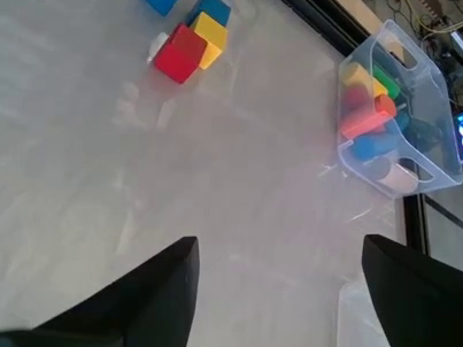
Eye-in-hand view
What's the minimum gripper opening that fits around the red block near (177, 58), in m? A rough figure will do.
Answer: 0.03m.
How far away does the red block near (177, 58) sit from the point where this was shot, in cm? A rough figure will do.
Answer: 30cm.
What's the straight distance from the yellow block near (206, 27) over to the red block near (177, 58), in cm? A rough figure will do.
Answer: 4cm.
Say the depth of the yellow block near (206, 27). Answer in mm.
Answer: 321mm.
